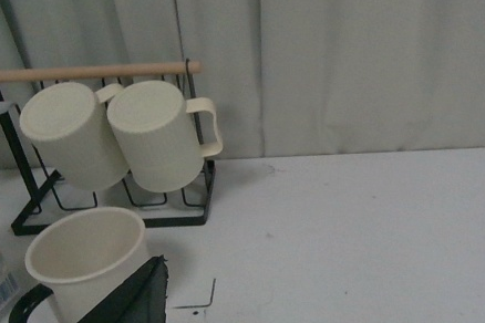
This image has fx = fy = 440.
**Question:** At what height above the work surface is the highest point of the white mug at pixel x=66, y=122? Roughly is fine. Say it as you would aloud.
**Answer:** one hundred sixty-seven millimetres

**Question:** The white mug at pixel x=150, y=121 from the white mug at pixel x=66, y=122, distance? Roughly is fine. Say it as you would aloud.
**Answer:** seventy-eight millimetres

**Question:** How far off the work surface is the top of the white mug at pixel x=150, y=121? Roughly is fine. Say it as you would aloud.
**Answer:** one hundred sixty-five millimetres

